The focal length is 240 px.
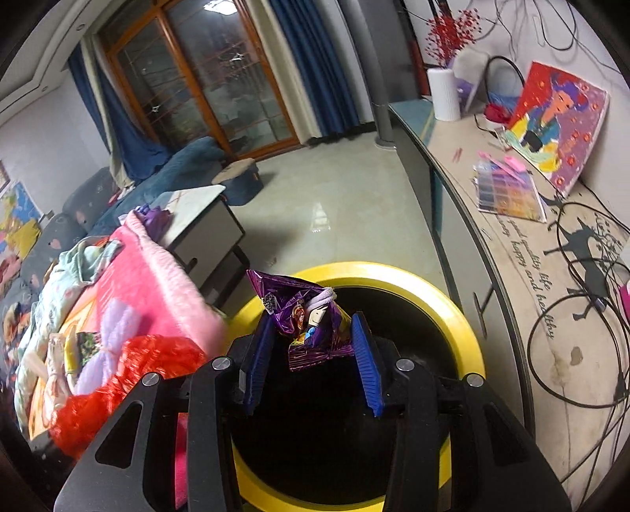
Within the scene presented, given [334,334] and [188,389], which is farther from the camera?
[334,334]

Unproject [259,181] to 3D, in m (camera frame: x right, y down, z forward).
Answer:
(-0.394, -0.566, 1.687)

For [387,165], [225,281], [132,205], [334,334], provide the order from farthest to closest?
[132,205]
[387,165]
[225,281]
[334,334]

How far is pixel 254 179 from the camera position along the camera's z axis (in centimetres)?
163.1

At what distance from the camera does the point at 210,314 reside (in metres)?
0.226

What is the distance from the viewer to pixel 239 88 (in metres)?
1.836

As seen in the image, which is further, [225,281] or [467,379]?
[225,281]

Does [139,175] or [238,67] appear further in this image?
[139,175]

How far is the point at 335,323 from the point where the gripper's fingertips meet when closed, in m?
0.012

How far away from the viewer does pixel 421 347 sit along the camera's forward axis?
235 mm

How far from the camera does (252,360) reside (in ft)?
0.266

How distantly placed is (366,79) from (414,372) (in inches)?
69.36

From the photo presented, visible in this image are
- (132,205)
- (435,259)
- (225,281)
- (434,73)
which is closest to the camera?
(434,73)

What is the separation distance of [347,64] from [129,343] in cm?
208.7

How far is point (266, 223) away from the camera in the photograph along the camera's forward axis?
54.06 inches

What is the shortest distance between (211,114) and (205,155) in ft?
1.613

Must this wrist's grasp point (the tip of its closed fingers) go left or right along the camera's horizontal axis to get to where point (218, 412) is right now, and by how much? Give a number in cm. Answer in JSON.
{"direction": "left", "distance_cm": 2.8}

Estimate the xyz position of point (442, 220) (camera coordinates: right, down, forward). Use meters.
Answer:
(0.361, -0.106, 0.598)

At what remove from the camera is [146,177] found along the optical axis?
1.848 m

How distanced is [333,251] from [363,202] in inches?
13.94

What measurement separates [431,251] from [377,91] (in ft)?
3.832

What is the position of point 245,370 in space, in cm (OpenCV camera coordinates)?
(-2.3, 3.9, 7.6)

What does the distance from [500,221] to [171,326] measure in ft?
1.658

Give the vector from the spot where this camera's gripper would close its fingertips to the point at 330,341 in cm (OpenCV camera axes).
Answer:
(0.9, 0.9, -0.3)

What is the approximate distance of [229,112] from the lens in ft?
6.674

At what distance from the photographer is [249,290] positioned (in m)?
1.053

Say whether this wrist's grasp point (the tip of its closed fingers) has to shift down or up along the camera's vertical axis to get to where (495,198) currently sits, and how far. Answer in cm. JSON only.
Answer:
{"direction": "up", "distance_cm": 14.4}
